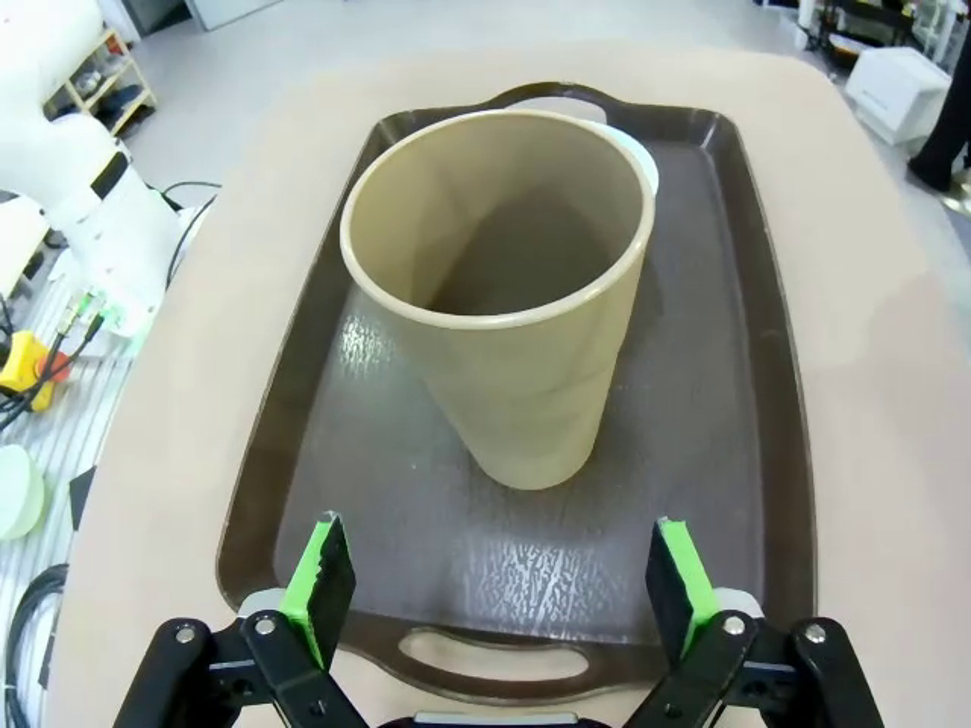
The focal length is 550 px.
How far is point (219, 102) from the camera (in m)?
2.393
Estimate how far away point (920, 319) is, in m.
0.284
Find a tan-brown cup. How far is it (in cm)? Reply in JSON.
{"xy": [493, 234], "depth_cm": 21.0}
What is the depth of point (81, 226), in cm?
44.6
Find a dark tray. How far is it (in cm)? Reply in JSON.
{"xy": [466, 557], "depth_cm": 25.7}
